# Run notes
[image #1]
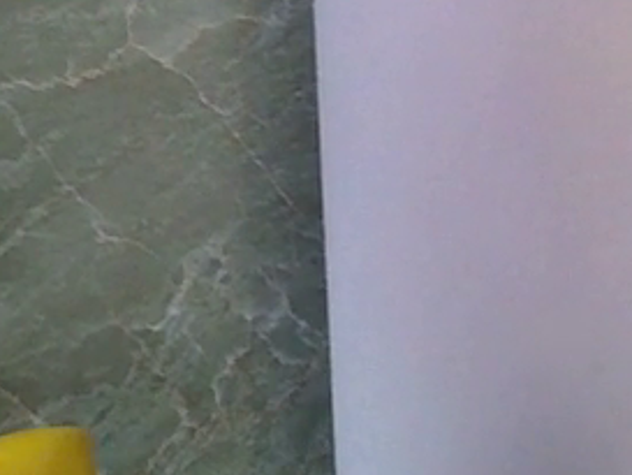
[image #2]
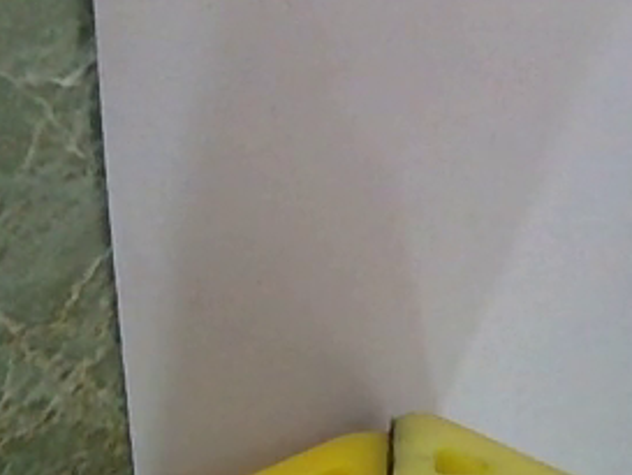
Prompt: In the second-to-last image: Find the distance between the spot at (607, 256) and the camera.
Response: 140 millimetres

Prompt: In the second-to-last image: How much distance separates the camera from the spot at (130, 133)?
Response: 126 millimetres

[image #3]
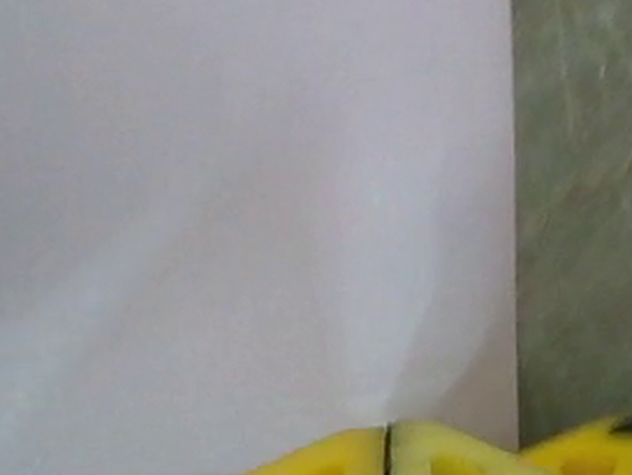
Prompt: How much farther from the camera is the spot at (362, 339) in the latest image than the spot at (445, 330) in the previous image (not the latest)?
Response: 58 millimetres

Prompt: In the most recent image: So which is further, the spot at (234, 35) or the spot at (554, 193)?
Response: The spot at (554, 193)

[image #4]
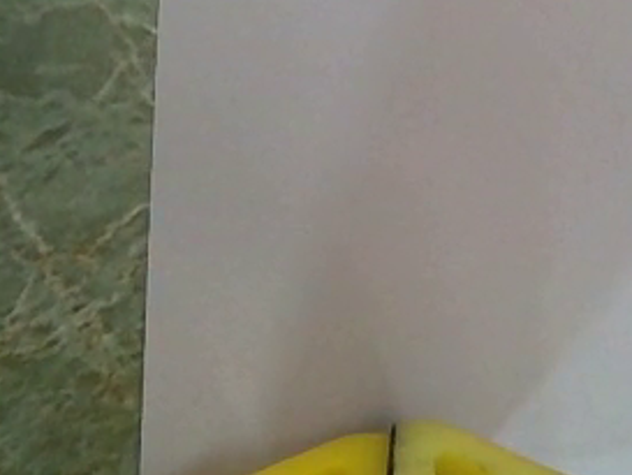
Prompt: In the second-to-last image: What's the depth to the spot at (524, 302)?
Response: 180 millimetres

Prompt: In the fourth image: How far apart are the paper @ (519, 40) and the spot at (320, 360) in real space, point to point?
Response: 39 millimetres

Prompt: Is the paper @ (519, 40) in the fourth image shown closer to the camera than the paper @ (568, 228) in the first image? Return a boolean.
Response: True

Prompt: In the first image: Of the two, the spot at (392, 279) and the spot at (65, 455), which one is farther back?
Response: The spot at (392, 279)

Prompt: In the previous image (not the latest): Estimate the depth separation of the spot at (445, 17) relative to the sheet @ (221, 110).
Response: 22 millimetres

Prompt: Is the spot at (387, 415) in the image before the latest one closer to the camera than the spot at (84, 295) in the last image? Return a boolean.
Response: False

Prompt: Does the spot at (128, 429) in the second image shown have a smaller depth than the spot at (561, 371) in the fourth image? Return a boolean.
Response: True

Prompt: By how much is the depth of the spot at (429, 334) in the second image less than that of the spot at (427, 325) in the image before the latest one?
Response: 67 millimetres

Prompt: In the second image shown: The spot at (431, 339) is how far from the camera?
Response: 99 millimetres

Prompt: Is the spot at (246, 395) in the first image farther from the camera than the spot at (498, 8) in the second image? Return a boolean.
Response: True

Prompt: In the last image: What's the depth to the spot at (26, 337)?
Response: 79 millimetres

